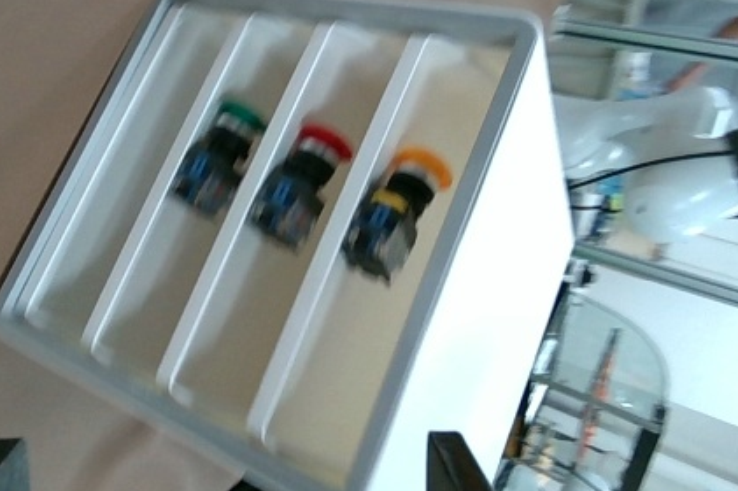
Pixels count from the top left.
For the jaws to point directly at the drawer seen at (479,160), the camera frame direction is up.
The Euclidean distance from the gripper fingertips to the orange-capped button seen at (397,211) is 24.6 centimeters.
Lining my fingers up with the drawer seen at (479,160) takes a sideways move of 11.6 centimeters to the right.
